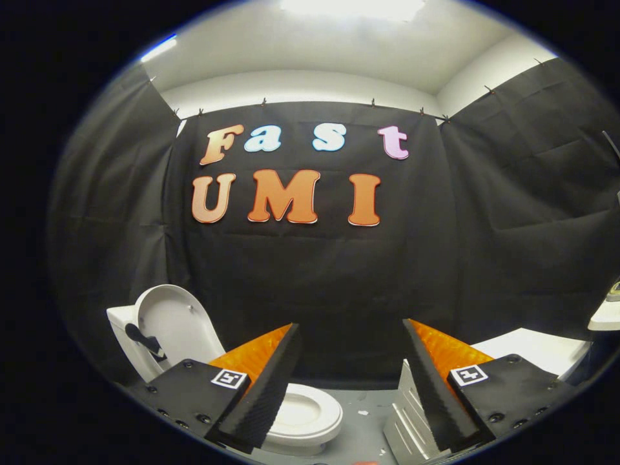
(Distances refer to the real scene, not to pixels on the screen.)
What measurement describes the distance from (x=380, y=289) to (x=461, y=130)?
1.373m

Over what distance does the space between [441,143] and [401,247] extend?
925 mm

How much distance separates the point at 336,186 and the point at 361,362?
1173 millimetres

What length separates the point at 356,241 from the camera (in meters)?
1.089

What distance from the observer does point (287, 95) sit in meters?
1.363

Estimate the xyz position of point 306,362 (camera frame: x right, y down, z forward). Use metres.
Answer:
(-0.064, 0.857, 1.010)

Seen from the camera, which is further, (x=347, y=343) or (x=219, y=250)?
(x=219, y=250)

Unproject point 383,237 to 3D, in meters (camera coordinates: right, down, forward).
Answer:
(0.393, 0.028, 1.081)

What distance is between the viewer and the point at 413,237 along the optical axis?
1064 millimetres

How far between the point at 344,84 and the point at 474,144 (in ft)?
3.922

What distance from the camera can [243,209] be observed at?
3.846 feet

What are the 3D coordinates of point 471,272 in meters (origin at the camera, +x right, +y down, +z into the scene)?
(0.906, 0.261, 0.922)

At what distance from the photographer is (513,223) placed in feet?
2.254

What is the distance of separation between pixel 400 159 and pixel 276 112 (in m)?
0.955

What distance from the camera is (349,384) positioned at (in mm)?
955

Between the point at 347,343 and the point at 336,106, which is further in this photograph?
the point at 336,106

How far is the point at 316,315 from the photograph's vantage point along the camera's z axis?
41.08 inches

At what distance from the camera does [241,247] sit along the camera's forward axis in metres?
1.145

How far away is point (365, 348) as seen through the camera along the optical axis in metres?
0.989

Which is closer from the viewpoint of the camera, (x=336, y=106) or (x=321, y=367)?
(x=321, y=367)

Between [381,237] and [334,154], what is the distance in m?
0.630
